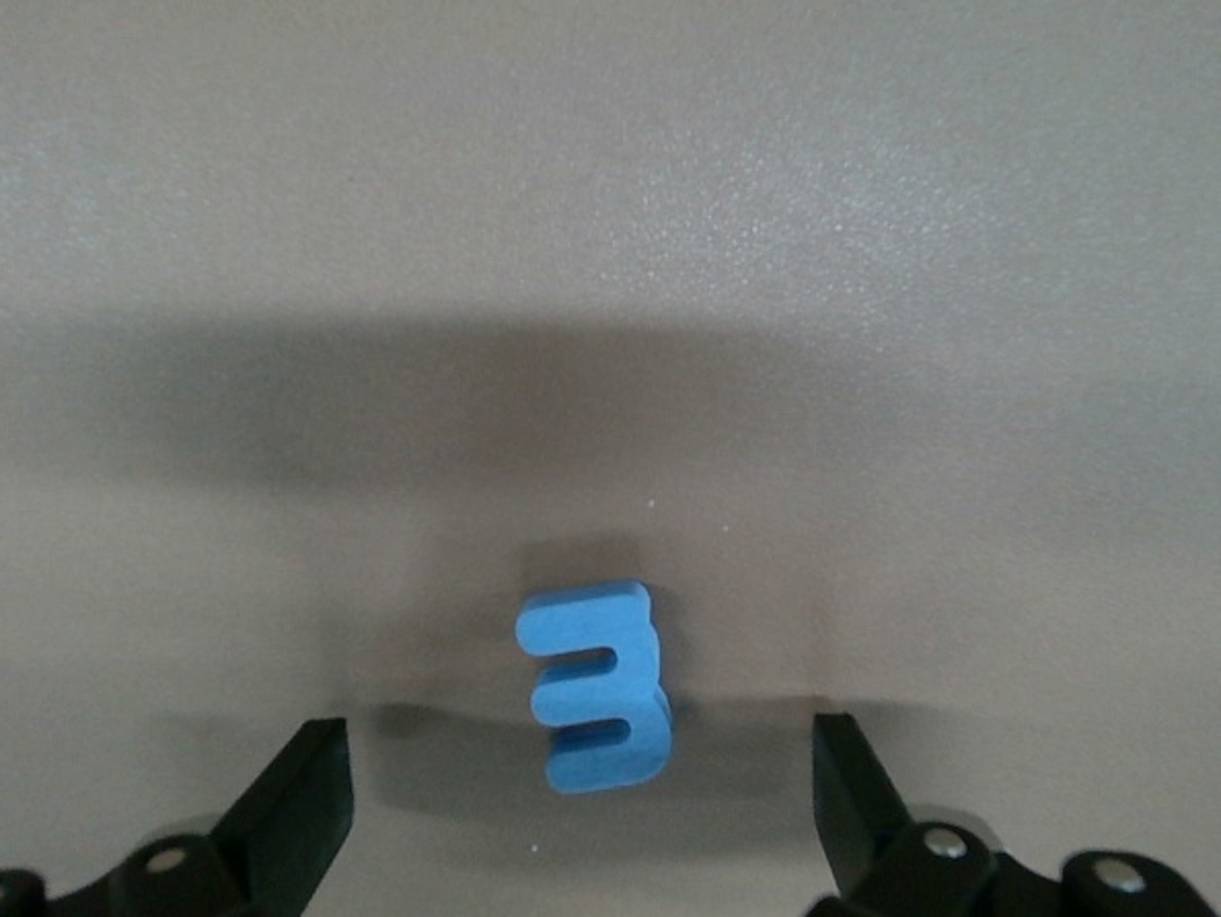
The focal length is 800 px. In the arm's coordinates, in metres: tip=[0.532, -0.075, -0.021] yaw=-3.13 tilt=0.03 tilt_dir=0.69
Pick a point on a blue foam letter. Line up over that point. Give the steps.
Blue foam letter: pixel (603, 706)
Spot straight below the gripper: (581, 732)
Gap right in the image: about 0.006 m
Gap up in the image: about 0.016 m
Image right, in the arm's axes = (cos(yaw), sin(yaw)) = (cos(-3.13), sin(-3.13)) = (-1.000, -0.012)
Image up, in the arm's axes = (-sin(yaw), cos(yaw)) = (0.012, -1.000)
Move = gap right * image right + gap up * image up = 0.006 * (-1.000, -0.012) + 0.016 * (0.012, -1.000) = (-0.006, -0.016) m
Goal = tip + move = (0.532, -0.075) + (-0.006, -0.016) = (0.526, -0.091) m
Length of the move = sqrt((-0.006)^2 + (-0.016)^2) = 0.017 m
Lined up before moving (within 0.02 m)? 0.017 < 0.02, so yes
